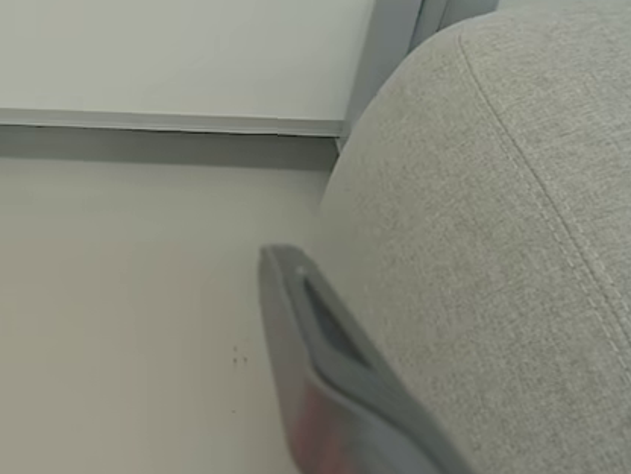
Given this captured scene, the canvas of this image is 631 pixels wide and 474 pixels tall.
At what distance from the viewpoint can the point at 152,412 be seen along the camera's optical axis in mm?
593

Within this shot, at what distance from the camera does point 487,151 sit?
37.7 cm

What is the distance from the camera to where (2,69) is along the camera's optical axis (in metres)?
0.681

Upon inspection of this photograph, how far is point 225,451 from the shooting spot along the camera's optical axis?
586 millimetres

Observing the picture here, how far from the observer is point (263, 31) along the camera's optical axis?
0.713m

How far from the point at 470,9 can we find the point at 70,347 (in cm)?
46.8

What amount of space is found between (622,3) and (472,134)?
129 mm

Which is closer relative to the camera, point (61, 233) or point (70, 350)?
point (70, 350)

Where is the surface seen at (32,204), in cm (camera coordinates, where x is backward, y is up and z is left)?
(-73.2, 3.2, 28.6)

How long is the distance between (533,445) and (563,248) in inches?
3.05

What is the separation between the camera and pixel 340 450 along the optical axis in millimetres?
84

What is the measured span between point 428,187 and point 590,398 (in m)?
0.135

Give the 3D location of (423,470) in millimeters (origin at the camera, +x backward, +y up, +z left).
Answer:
(-78, -22, -10)

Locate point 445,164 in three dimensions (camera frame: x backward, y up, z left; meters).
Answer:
(-0.389, 0.035, -0.058)

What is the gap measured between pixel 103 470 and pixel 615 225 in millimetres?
390

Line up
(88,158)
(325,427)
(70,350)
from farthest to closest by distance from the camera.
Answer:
(88,158), (70,350), (325,427)

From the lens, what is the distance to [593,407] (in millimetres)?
285

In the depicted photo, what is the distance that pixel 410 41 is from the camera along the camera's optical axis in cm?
75.0

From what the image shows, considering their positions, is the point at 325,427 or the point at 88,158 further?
the point at 88,158

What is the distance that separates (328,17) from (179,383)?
14.19 inches

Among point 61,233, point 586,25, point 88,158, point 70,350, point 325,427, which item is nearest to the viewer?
point 325,427

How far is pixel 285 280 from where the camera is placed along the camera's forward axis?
0.337 ft
